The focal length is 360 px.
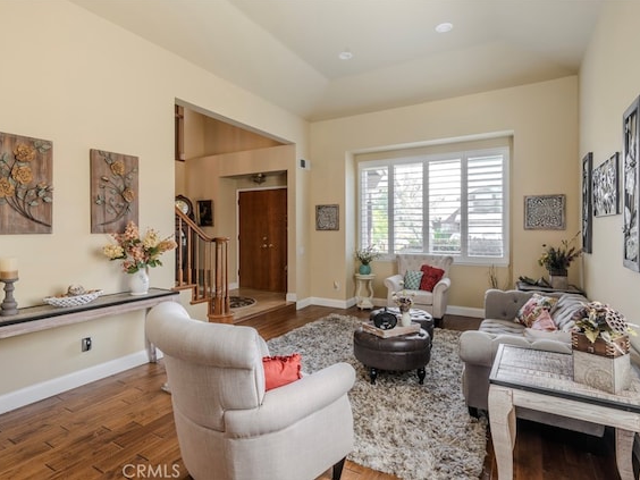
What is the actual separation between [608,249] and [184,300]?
4.24 metres

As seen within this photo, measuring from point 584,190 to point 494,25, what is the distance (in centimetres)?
210

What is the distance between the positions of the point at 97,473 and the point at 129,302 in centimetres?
147

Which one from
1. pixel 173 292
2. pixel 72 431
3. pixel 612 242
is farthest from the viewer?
pixel 173 292

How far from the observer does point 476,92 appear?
17.2ft

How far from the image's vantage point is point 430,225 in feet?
19.6

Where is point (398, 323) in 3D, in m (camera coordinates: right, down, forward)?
(0.74, 0.80, 3.43)

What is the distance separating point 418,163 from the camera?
6.07m

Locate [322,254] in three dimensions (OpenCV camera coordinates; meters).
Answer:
(0.04, 0.27, 6.50)

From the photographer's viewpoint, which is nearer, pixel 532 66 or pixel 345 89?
pixel 532 66

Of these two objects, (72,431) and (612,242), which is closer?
(72,431)

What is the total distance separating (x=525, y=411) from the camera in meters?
2.43

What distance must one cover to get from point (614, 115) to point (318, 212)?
171 inches

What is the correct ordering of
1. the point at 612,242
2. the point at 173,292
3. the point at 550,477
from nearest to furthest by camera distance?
the point at 550,477
the point at 612,242
the point at 173,292

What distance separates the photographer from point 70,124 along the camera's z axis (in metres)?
3.09

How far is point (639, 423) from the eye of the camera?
63.7 inches

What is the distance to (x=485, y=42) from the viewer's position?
14.7 ft

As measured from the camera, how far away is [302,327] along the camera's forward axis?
5.01 m

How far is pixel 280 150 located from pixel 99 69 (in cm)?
335

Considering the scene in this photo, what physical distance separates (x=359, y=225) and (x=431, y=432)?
444 cm

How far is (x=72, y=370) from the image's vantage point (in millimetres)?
3130

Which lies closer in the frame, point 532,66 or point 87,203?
point 87,203

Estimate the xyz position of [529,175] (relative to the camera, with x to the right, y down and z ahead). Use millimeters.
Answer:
(2832, -879, 4970)
